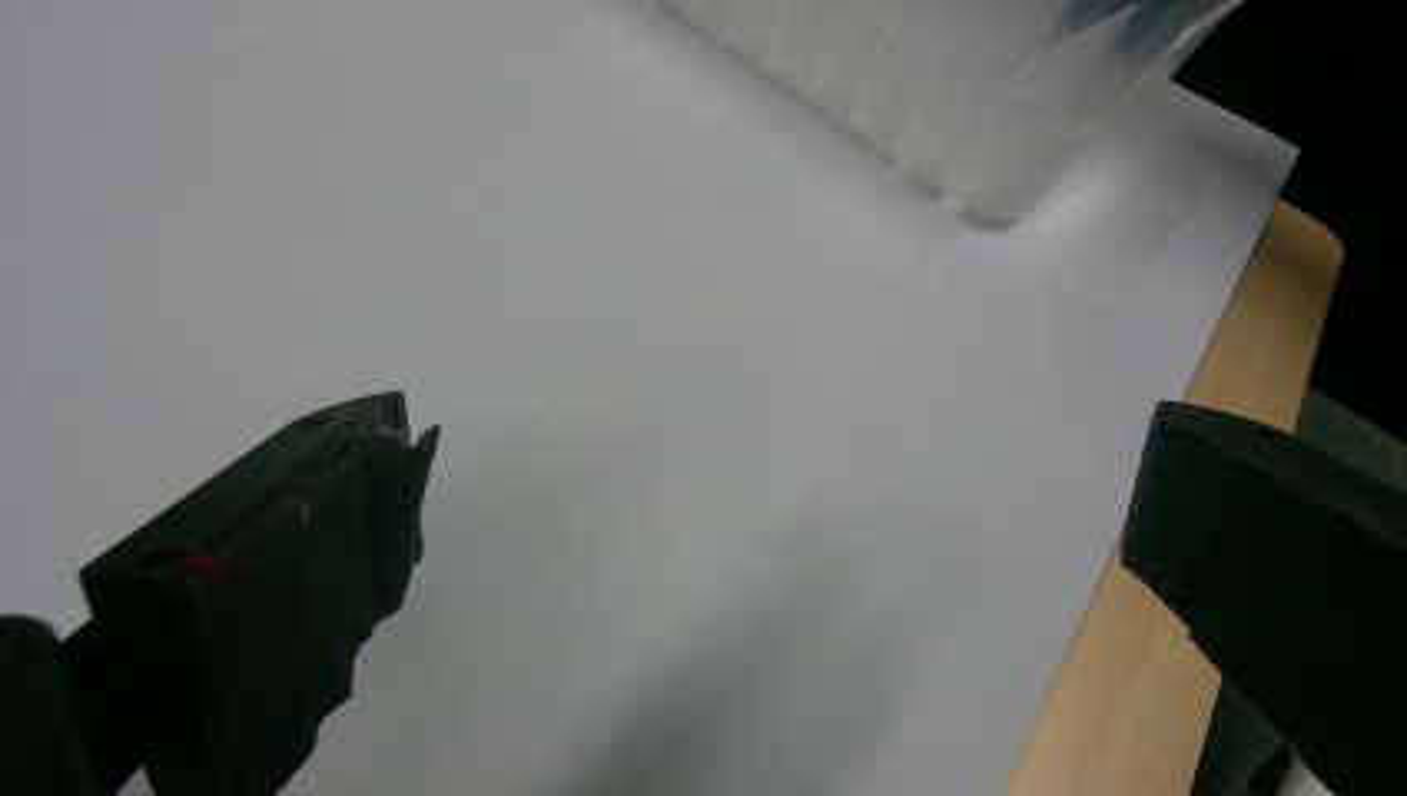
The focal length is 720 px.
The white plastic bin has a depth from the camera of 271 mm.
